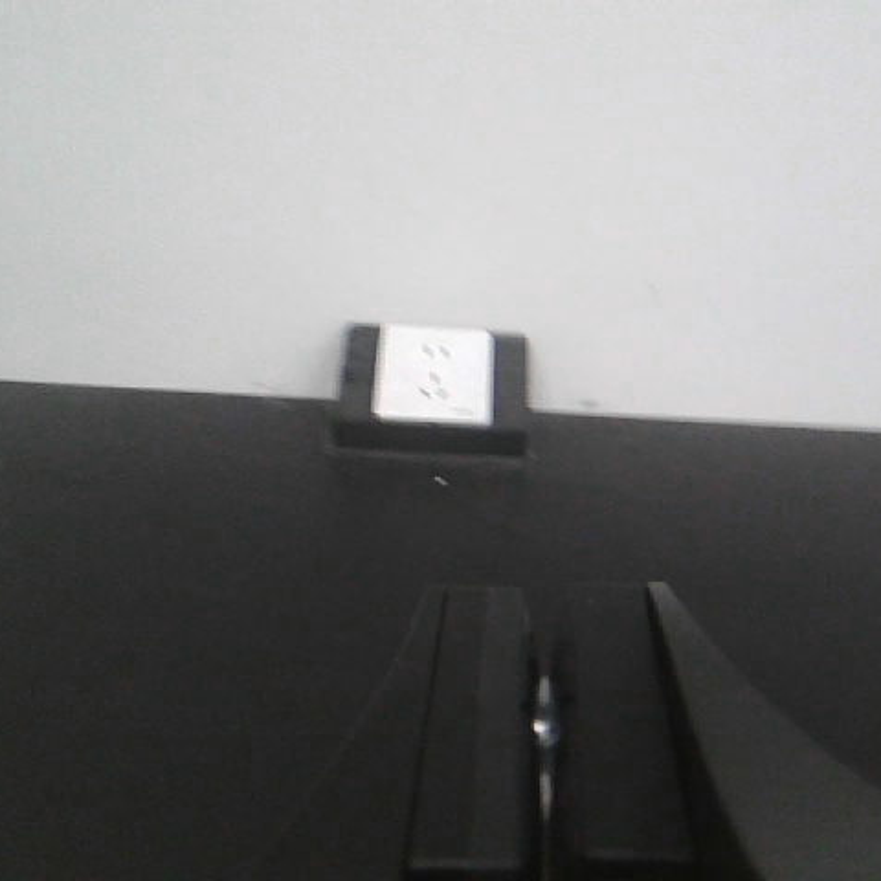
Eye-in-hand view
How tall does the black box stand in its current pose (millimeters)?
It's 61mm tall.
